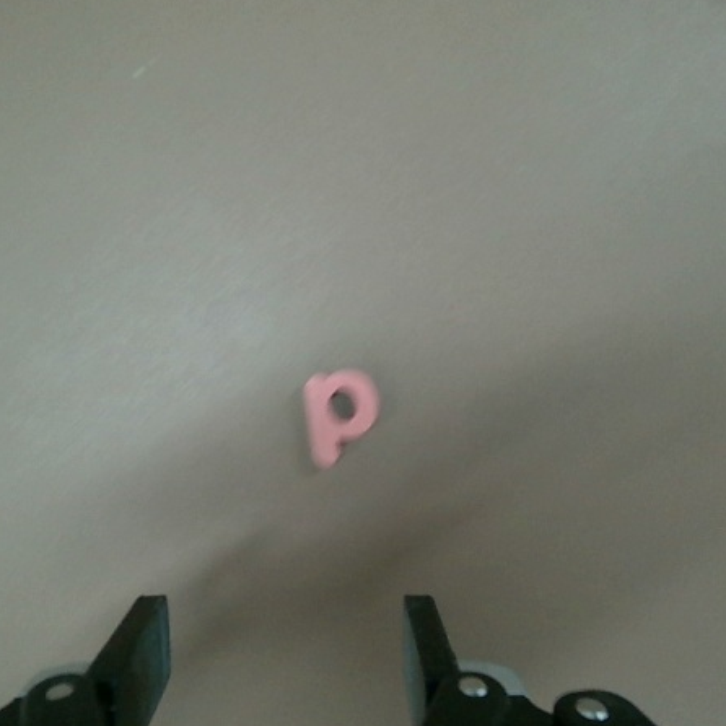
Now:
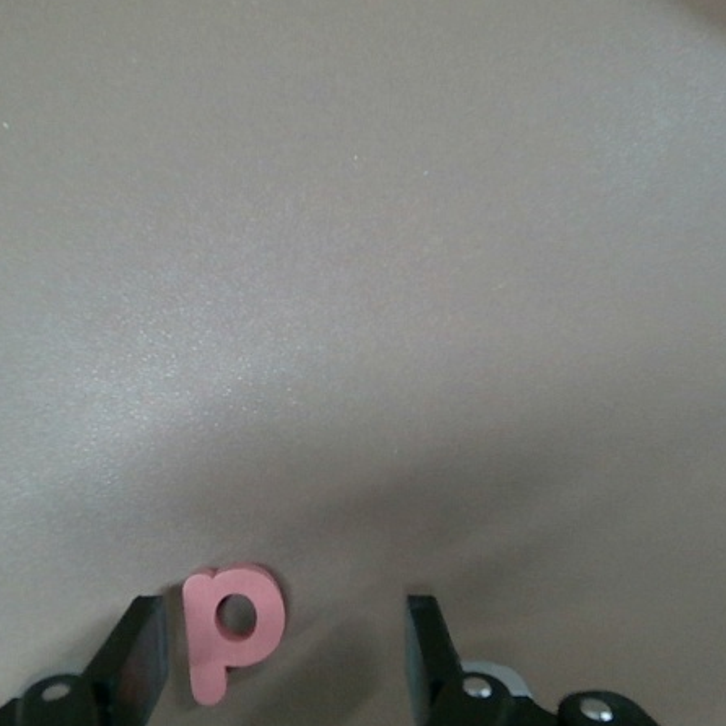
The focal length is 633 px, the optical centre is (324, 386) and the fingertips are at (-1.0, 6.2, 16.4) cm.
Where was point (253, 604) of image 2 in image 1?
[356, 393]
